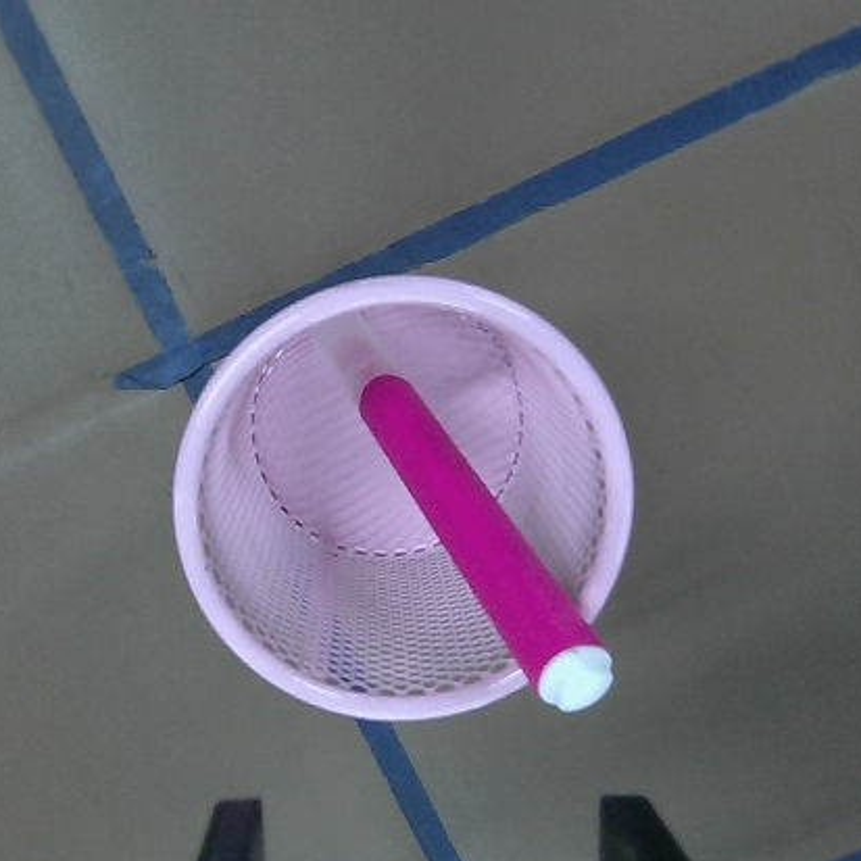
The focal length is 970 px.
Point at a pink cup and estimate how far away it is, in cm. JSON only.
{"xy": [324, 578], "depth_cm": 26.0}
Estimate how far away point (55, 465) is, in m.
0.288
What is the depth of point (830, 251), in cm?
27.4
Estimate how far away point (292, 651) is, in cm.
20.7
